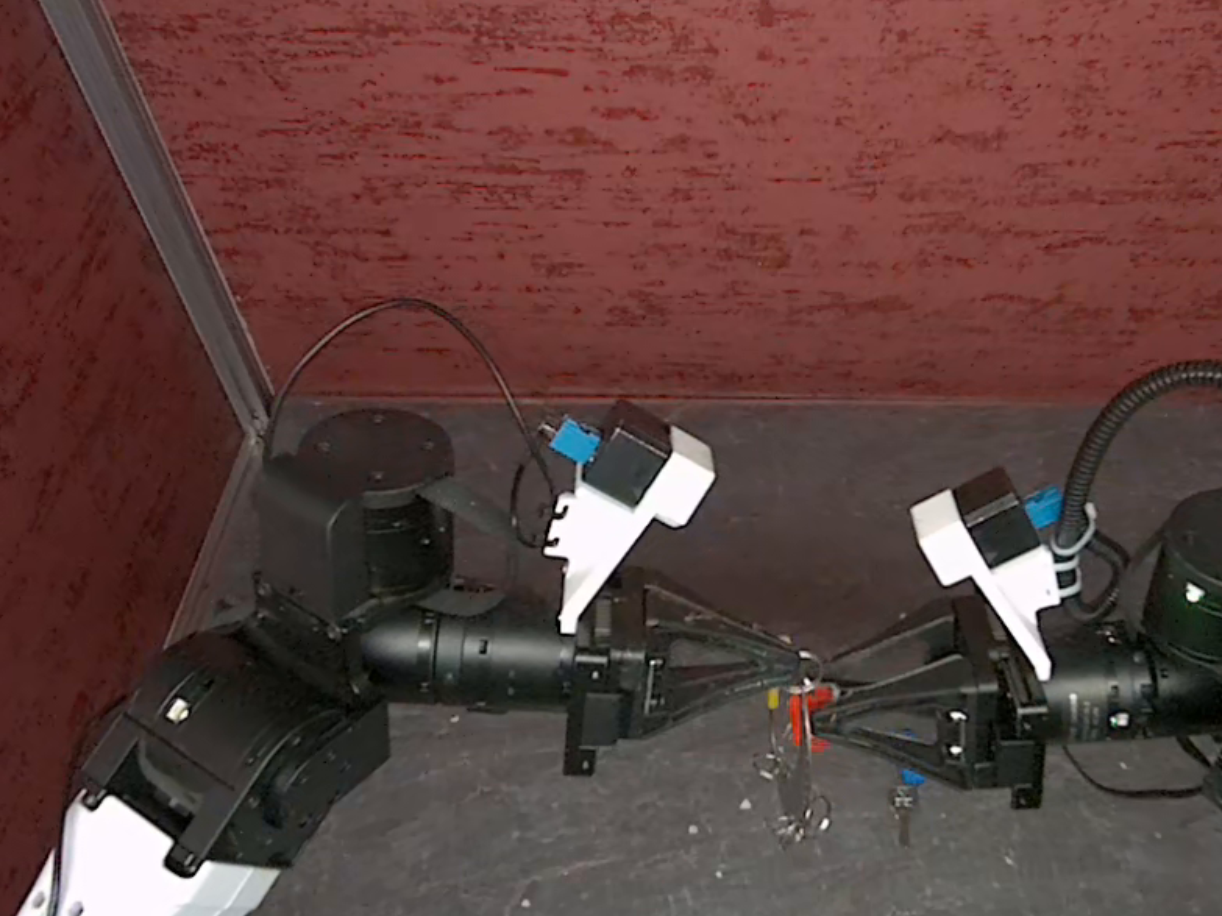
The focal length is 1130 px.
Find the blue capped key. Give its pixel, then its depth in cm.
(910, 781), 95.1 cm
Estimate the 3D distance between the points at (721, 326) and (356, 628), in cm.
80.7
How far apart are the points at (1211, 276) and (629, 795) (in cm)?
76.4
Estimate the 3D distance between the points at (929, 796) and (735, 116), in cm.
61.3
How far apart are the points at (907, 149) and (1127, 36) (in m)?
0.201
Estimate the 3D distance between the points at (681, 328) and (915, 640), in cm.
71.4
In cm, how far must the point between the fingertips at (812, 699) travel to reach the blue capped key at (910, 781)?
44.1
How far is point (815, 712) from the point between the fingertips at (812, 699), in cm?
1.4
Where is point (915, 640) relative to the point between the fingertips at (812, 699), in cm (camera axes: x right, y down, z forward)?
5.0, -2.9, 0.0
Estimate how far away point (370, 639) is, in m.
0.461
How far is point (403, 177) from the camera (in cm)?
104.8
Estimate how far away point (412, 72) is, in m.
0.968
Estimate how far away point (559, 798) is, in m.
0.948
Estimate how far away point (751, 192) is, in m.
1.058
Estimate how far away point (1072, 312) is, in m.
1.175
